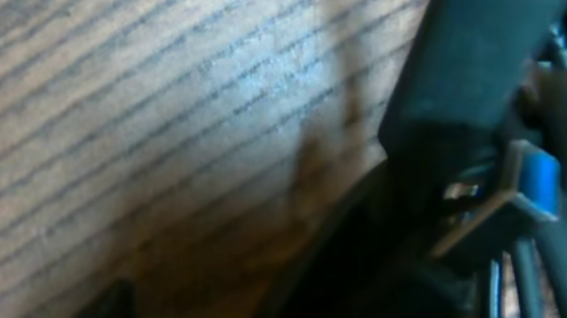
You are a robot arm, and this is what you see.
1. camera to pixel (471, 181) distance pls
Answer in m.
Roughly 0.069 m.
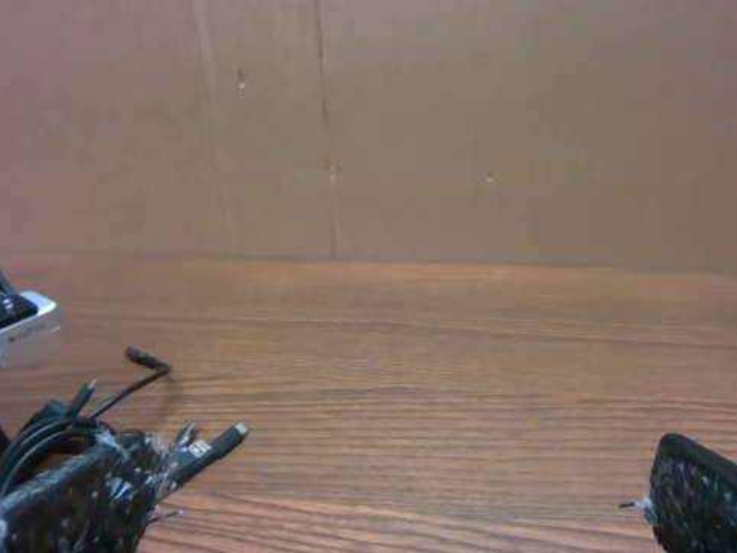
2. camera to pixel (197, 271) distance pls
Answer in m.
Roughly 0.653 m.
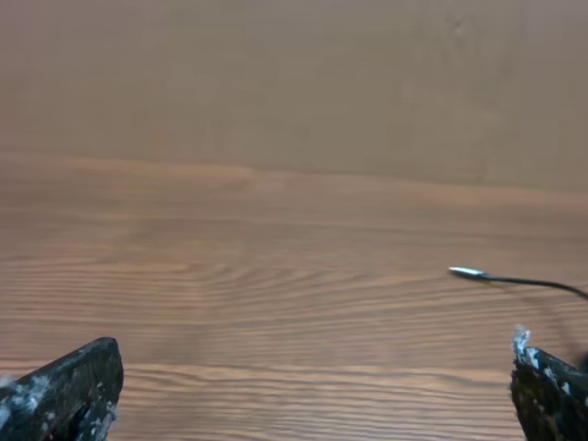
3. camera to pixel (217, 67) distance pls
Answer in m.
Roughly 0.551 m.
